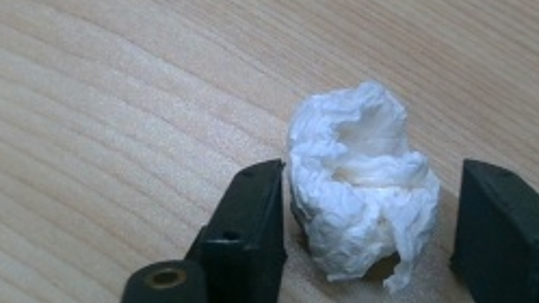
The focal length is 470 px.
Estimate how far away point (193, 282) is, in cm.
6.4
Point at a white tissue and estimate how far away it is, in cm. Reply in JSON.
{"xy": [362, 182], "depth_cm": 8.1}
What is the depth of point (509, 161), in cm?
11.9
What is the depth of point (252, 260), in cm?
6.8
